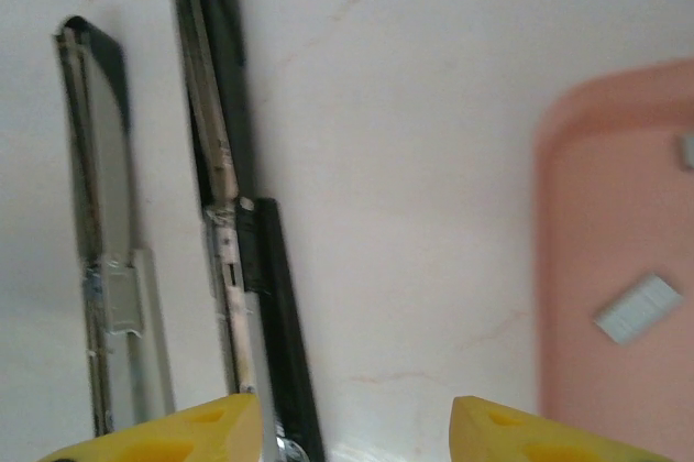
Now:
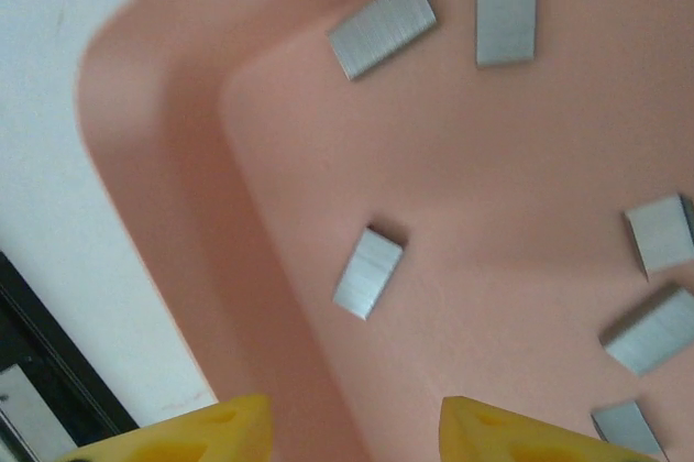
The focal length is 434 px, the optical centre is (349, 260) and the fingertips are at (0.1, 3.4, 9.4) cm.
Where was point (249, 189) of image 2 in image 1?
[554, 218]
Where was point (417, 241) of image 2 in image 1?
[691, 295]
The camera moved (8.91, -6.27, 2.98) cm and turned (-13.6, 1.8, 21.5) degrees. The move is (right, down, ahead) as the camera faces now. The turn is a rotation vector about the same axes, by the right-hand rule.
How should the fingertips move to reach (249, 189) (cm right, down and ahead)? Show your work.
Same point in image 1: (554, 218)
Lens distortion: small
Without the rotation = (554, 218) rotated by (13.6, -1.8, -21.5) degrees = (501, 37)
Disparity in x = 501 − 249 = 252 px
Pixels from centre = 501 − 349 = 152 px
Depth = (focal length × move right − pixels from centre × move ahead) ÷ disparity = (434 × 8.91 − 152 × 2.98) ÷ 252 = (3866.94 − 452.96) ÷ 252 = 3413.98 ÷ 252 = 13.5 cm
Right of the camera = (x − centre x) × depth ÷ focal length = (249 − 349) × 13.5 ÷ 434 = -3.1 cm
Down from the camera = (y − centre y) × depth ÷ focal length = (189 − 260) × 13.5 ÷ 434 = -2.2 cm
From the fingertips = (right, down, depth) − fingertips = (-3.1, -2.2, 13.5) − (0.1, 3.4, 9.4) = (-3.2, -5.6, 4.1) cm
Is that point where the fingertips would close? no
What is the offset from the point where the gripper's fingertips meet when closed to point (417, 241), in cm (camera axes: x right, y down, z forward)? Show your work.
Same point in image 1: (691, 295)
Lens distortion: small
Without the rotation = (691, 295) rotated by (13.6, -1.8, -21.5) degrees = (654, 65)
Disparity in x = 654 − 417 = 237 px
Pixels from centre = 654 − 349 = 305 px
Depth = (focal length × move right − pixels from centre × move ahead) ÷ disparity = (434 × 8.91 − 305 × 2.98) ÷ 237 = (3866.94 − 908.9) ÷ 237 = 2958.04 ÷ 237 = 12.5 cm
Right of the camera = (x − centre x) × depth ÷ focal length = (417 − 349) × 12.5 ÷ 434 = 2.0 cm
Down from the camera = (y − centre y) × depth ÷ focal length = (241 − 260) × 12.5 ÷ 434 = -0.5 cm
From the fingertips = (right, down, depth) − fingertips = (2.0, -0.5, 12.5) − (0.1, 3.4, 9.4) = (1.9, -3.9, 3.1) cm
Is that point where the fingertips would close? no
